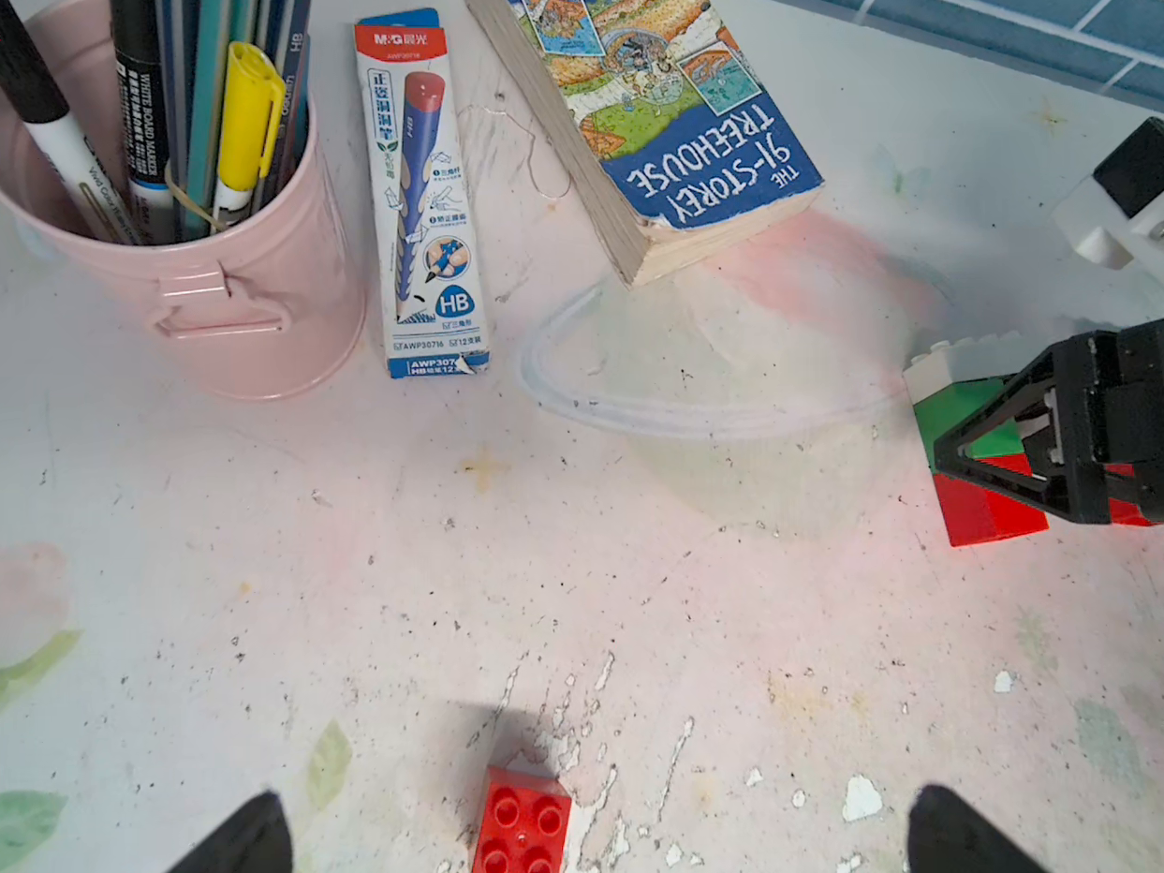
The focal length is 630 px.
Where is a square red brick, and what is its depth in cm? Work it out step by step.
Position in the image: (521, 830)
Edge pixels: (480, 826), (567, 841)
Span in pixels = √((567 − 480)² + (841 − 826)²) = 88 px
Actual span ≈ 3.2 cm
Distance = focal length × actual span ÷ span in pixels = 630 × 3.2 ÷ 88 = 22.9 cm
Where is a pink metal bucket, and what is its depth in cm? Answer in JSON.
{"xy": [224, 298], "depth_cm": 20.7}
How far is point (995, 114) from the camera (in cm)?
45.1
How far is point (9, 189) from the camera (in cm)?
19.3
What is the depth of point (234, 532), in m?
0.275
